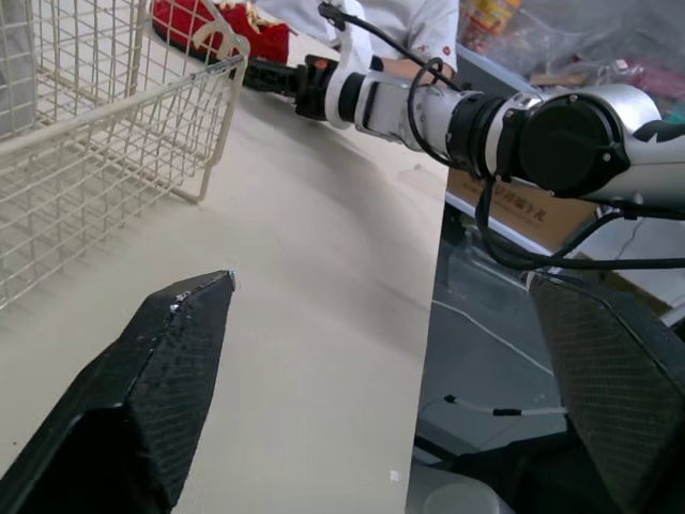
What depth would a depth sensor at the camera report for the surface at (439, 126) in inches?
=> approx. 14.0 inches
how far between the surface at (486, 164) and the surface at (193, 207)
[inches]
=> approx. 8.8 inches
The surface at (486, 164) is how far from the camera in inches?
=> approx. 13.0 inches
